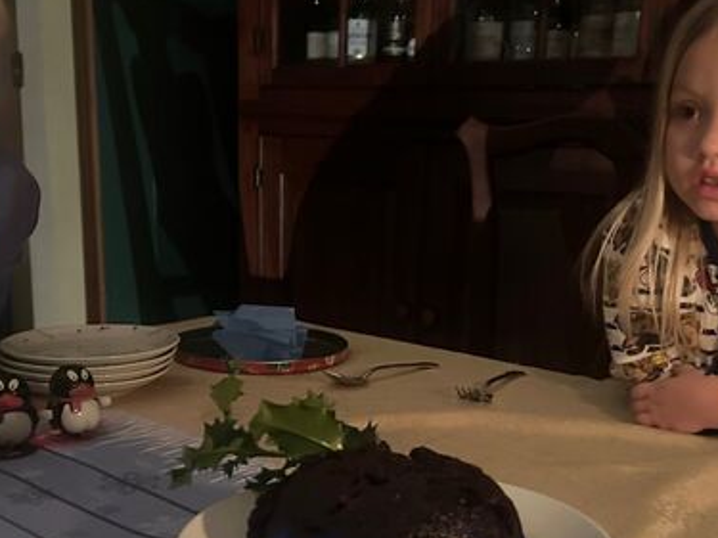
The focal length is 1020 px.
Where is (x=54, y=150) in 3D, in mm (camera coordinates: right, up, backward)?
(-421, 162, -1427)

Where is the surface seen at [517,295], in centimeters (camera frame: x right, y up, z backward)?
(34, -6, -219)

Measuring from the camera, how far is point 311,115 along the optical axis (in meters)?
2.47

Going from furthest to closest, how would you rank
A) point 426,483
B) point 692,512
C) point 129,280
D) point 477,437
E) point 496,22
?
point 129,280 → point 496,22 → point 477,437 → point 692,512 → point 426,483

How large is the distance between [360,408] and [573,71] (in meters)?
1.21

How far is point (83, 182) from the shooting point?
1.51 metres

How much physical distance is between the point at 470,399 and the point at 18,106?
0.67 metres

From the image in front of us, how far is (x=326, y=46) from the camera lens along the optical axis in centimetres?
255

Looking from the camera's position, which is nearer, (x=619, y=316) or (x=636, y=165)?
(x=619, y=316)

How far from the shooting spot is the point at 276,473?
2.14ft

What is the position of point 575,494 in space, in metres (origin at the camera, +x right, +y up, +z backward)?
(0.19, -0.19, -0.86)

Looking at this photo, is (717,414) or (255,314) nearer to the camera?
(717,414)

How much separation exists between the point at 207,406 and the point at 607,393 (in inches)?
18.4

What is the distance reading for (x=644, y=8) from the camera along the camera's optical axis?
6.56 ft

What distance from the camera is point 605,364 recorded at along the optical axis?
164 cm

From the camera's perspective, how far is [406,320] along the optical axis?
2.40m

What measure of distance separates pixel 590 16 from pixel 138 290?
1.36 metres

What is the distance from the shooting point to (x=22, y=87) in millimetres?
1284

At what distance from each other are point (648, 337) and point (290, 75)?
1.42 metres

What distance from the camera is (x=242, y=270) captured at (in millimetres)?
2672

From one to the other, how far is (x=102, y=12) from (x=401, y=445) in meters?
1.93

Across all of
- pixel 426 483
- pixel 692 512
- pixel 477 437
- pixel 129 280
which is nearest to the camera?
pixel 426 483
